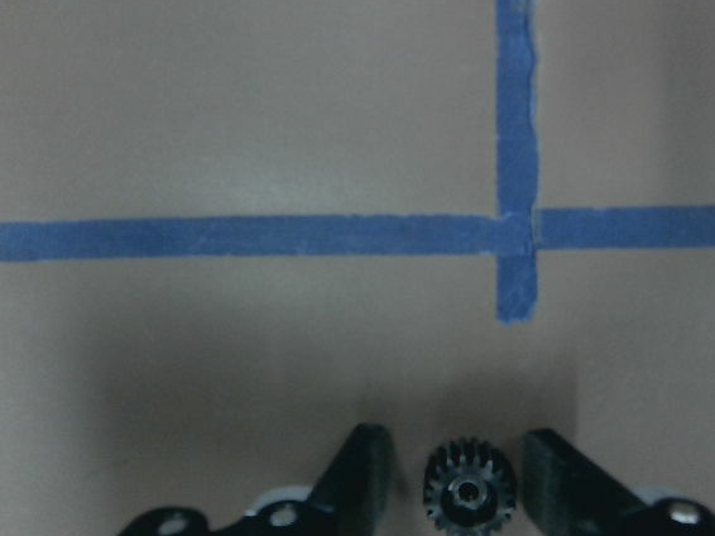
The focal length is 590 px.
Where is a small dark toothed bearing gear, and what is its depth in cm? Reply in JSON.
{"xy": [470, 482], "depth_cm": 14.1}
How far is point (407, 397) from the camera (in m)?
0.149
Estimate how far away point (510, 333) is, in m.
0.145
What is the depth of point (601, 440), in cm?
14.7
